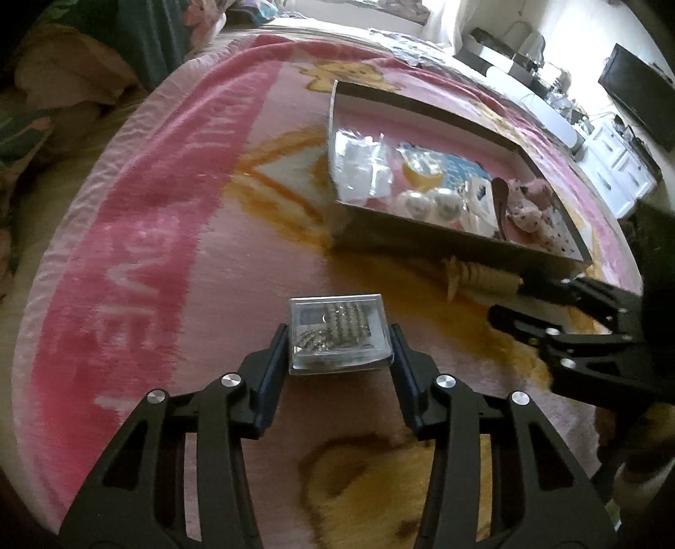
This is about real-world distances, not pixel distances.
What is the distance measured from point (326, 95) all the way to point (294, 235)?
250 millimetres

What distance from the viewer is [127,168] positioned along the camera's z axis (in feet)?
0.557

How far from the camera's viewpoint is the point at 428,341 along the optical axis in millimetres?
143

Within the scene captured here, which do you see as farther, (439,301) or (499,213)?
(499,213)

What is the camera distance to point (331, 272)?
157 millimetres

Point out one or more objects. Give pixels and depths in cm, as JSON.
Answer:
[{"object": "cream spiral hair clip", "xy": [481, 279], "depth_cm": 16.4}, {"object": "shallow cardboard tray", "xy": [422, 232], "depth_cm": 14.8}, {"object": "pink blanket", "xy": [177, 237], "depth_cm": 14.9}]

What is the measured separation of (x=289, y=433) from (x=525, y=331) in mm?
142

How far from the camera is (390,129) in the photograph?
0.891 ft

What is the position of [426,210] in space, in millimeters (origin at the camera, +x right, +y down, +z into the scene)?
(57, -37, 156)

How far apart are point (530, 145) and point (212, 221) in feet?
2.214

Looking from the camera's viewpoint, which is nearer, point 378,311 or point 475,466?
point 475,466

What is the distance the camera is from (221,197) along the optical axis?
174 mm

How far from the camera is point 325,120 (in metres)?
0.257

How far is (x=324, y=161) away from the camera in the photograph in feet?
0.708

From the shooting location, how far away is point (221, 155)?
0.200 metres

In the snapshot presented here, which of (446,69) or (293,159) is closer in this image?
(293,159)

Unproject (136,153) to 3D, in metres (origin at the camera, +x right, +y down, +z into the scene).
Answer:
(-0.198, -0.115, 0.181)

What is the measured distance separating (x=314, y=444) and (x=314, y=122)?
28.4 centimetres
